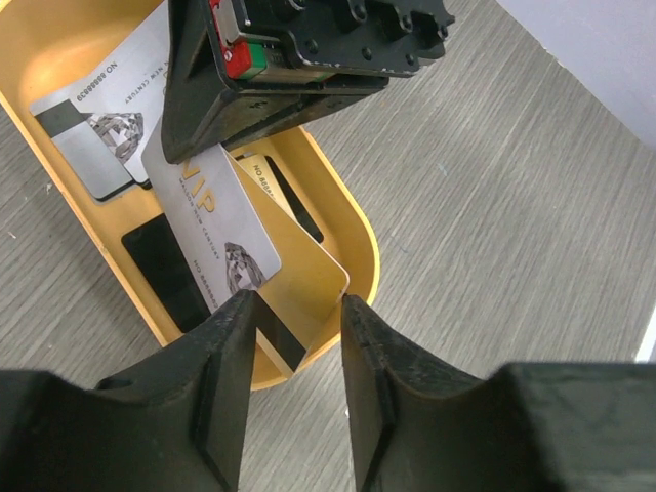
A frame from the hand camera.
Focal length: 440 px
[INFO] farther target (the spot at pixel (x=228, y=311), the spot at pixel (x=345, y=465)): spot at pixel (x=345, y=465)
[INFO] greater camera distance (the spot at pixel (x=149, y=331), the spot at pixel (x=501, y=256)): spot at pixel (x=501, y=256)
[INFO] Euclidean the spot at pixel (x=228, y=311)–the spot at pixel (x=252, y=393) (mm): 104
